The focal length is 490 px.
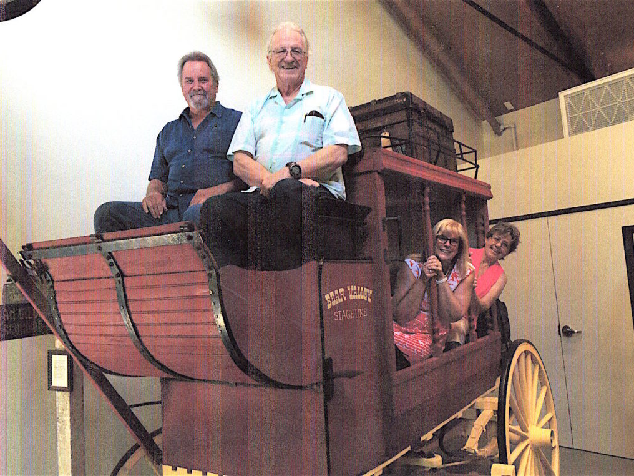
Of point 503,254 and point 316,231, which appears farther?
point 503,254

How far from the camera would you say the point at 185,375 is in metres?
1.09

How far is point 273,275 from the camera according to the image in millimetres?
990

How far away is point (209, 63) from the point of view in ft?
4.26

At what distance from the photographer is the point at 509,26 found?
6.24 ft

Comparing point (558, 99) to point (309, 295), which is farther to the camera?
point (558, 99)

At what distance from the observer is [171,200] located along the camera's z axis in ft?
4.32

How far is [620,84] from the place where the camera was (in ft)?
7.42

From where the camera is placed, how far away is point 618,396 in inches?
106

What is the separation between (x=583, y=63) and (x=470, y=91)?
0.49 meters

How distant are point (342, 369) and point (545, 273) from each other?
2.25 m

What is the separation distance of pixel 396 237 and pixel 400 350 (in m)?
0.36

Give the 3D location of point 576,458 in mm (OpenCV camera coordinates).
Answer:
(1447, 1228, 2734)

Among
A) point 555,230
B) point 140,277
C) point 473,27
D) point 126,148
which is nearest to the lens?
point 140,277

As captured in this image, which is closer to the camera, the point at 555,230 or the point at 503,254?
the point at 503,254

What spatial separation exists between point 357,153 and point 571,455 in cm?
251

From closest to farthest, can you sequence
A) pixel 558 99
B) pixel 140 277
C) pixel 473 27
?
pixel 140 277
pixel 473 27
pixel 558 99

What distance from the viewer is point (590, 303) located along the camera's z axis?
2.76m

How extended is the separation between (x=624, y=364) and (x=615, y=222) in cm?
78

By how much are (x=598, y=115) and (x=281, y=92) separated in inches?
79.0

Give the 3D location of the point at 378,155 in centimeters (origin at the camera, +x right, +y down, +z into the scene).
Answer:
(15, -20, 121)

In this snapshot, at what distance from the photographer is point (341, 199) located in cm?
113

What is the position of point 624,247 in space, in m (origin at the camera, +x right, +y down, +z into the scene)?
(1.68, 0.05, 2.68)
